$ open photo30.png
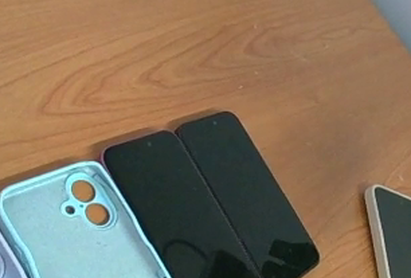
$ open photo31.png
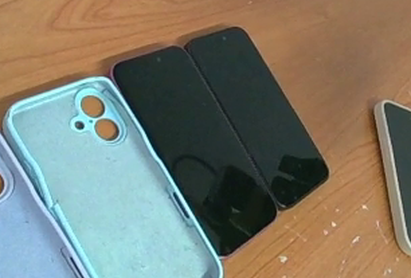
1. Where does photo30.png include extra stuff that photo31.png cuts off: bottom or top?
top
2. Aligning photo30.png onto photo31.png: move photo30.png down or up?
up
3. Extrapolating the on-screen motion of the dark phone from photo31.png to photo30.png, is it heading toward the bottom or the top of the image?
the bottom
